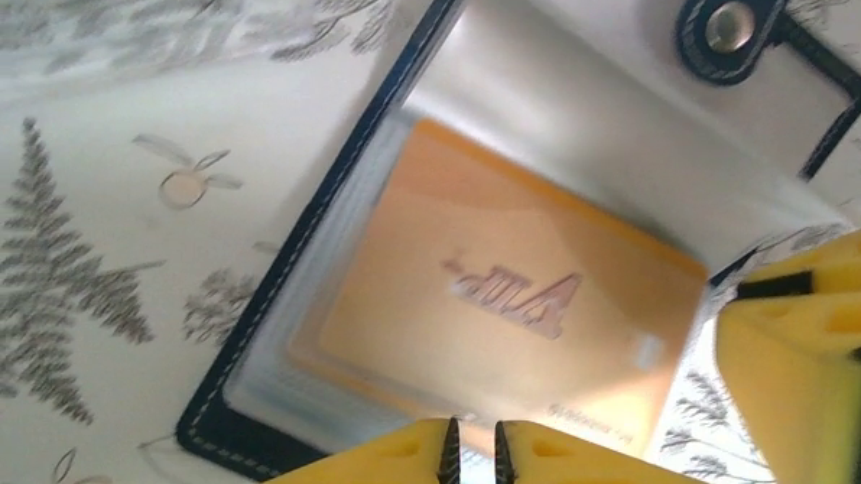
To keep the part of the card holder at (x=578, y=80) in the shot while discarding one half, left or right, which half goes?
Answer:
Left.
Would the part of the card holder at (x=578, y=80) survive a crop that discards the left half of the image?
Answer:
Yes.
